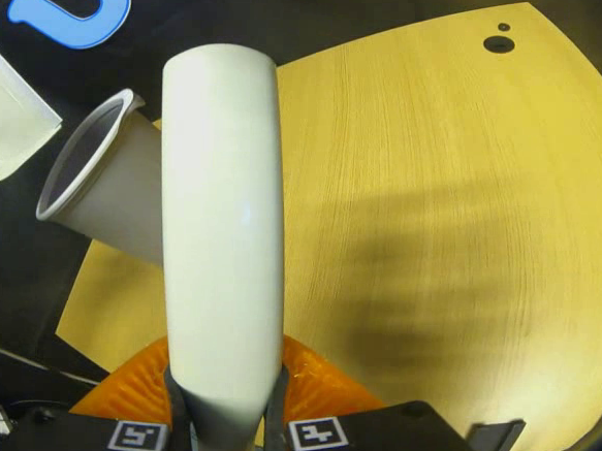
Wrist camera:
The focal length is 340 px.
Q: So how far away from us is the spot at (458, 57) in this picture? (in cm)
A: 45.1 cm.
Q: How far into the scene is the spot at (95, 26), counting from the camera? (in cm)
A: 57.8 cm.
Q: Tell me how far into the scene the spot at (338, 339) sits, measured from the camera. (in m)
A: 0.347 m.
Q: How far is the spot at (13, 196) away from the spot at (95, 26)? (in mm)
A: 700 mm.
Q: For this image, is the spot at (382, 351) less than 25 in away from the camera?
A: Yes.
